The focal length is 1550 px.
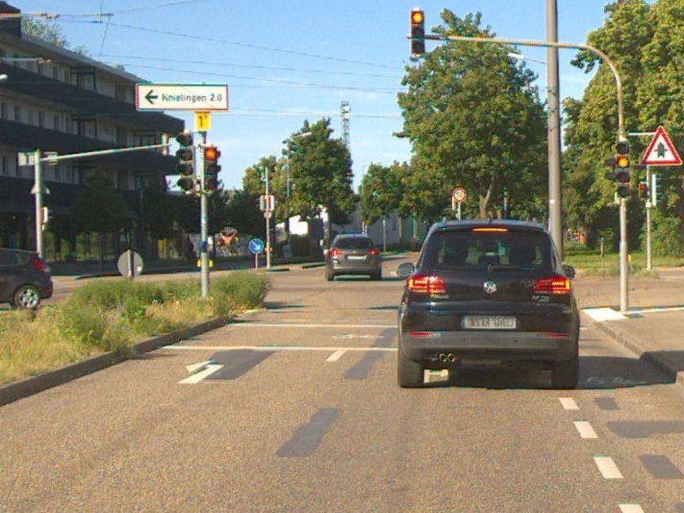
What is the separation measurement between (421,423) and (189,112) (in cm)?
1906

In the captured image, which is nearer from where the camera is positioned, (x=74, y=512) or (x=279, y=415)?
(x=74, y=512)

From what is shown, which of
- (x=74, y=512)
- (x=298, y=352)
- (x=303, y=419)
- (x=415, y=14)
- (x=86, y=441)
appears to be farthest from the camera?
(x=415, y=14)

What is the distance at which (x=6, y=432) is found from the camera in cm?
1236

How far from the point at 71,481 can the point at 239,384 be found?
6337mm

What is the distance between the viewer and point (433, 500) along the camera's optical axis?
9052mm

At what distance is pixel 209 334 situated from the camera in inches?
963

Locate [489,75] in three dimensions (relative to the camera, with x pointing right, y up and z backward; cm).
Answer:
(733, 863, -7733)

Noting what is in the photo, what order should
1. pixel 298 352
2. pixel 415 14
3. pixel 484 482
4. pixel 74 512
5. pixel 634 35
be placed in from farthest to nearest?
pixel 634 35, pixel 415 14, pixel 298 352, pixel 484 482, pixel 74 512

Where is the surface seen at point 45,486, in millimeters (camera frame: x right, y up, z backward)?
(-1767, -1321, -9720)

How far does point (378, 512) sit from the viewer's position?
877cm

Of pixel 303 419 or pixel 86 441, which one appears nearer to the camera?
pixel 86 441

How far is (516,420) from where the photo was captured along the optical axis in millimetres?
12850

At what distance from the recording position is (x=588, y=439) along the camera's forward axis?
38.1 ft

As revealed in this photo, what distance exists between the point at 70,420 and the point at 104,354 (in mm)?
5580

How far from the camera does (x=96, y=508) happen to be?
29.3ft

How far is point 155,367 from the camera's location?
18.5m

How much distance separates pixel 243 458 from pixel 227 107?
68.1 ft

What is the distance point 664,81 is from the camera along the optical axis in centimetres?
5930

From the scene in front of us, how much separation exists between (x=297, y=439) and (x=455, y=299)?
148 inches

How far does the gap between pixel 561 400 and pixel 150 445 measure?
462 cm

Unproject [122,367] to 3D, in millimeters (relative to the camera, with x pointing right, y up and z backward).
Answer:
(-2510, -1224, -18542)

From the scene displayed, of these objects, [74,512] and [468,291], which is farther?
[468,291]
